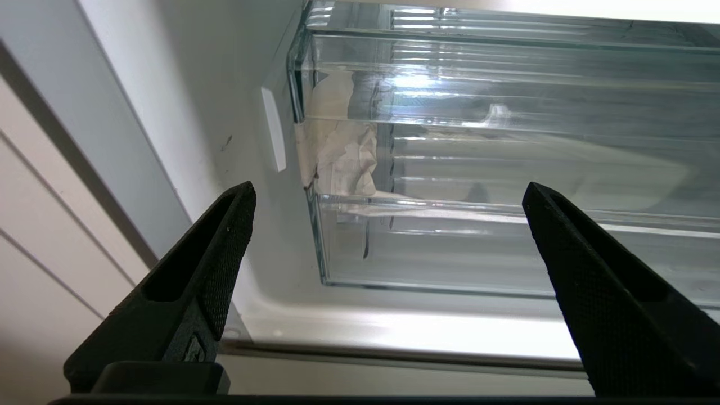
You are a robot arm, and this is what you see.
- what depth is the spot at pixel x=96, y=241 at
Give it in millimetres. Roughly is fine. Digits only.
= 211
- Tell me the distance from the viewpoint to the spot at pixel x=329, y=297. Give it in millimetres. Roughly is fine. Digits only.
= 225
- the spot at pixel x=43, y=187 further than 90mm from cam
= Yes
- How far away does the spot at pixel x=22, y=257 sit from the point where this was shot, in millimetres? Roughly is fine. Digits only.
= 223
